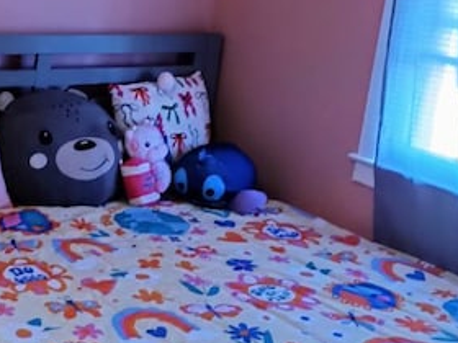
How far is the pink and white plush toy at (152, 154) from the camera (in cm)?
355.1
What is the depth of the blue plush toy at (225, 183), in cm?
358.2
